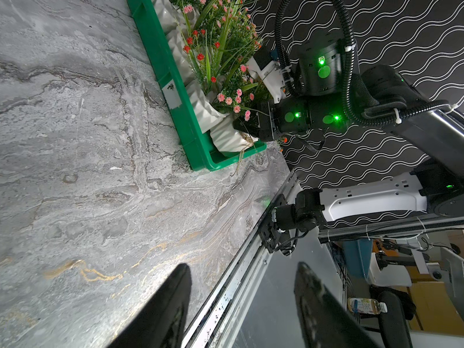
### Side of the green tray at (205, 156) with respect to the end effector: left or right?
left

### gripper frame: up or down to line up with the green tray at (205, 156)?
down

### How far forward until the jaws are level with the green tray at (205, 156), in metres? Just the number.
0.247

